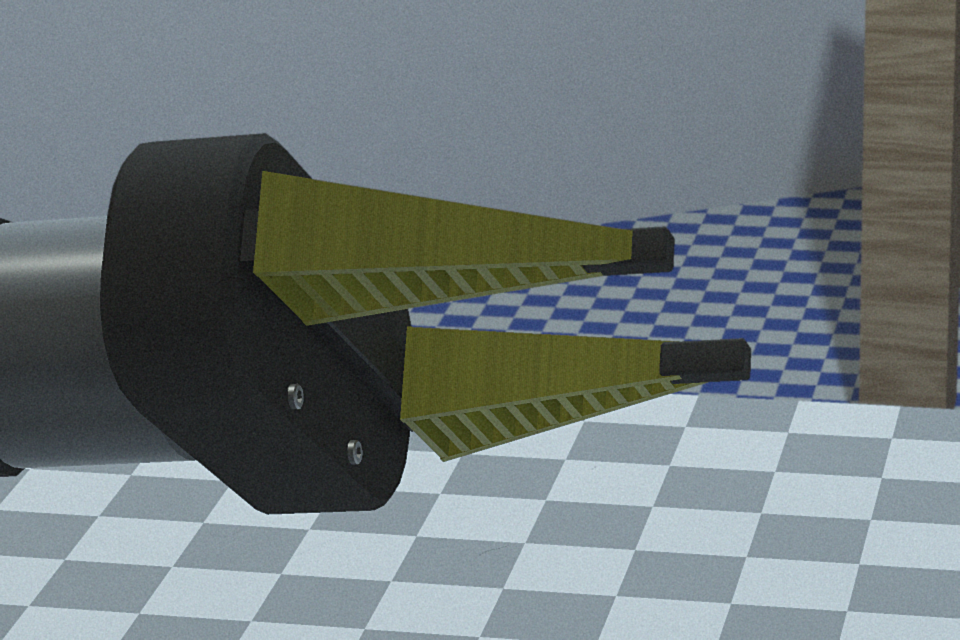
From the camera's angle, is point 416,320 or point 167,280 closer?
point 167,280

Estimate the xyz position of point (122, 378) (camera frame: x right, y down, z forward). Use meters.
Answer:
(-0.068, 0.011, 0.668)

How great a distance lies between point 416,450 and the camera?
3.420 feet

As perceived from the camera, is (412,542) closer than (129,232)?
No

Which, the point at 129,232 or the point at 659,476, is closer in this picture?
the point at 129,232

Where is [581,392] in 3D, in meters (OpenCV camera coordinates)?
(0.021, 0.015, 0.714)

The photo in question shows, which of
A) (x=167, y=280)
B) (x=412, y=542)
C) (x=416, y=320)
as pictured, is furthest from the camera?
(x=416, y=320)

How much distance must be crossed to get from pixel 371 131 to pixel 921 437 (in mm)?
2604

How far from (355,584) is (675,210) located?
2847mm

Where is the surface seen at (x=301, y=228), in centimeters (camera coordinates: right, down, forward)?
(-3.3, -1.7, 65.4)

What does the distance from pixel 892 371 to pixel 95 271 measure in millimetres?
2445

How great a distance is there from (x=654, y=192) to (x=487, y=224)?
10.233ft

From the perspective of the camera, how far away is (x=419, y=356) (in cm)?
72.8

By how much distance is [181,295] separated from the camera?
659 millimetres

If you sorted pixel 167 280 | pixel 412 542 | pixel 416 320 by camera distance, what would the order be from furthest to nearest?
1. pixel 416 320
2. pixel 412 542
3. pixel 167 280

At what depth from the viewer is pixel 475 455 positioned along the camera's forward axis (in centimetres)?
103.8

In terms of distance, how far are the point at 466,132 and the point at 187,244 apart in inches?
118.45

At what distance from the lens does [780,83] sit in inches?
148.77

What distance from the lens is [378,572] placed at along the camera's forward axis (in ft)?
3.15

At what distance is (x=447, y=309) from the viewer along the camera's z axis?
351.0 cm

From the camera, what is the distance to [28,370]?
0.70 m

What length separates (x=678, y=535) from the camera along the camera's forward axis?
979 mm

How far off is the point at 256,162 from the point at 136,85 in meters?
2.87
